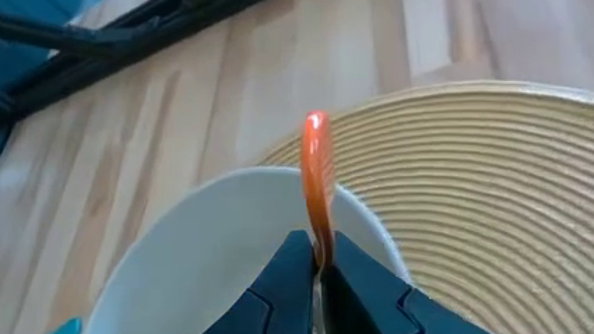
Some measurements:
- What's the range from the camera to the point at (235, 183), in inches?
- 8.7 inches
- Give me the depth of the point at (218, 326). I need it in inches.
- 2.5 inches
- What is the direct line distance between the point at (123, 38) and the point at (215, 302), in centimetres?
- 34.1 centimetres
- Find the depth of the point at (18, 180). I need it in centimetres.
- 51.4 centimetres
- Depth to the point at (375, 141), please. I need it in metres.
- 0.269 metres
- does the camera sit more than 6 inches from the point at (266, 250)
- yes
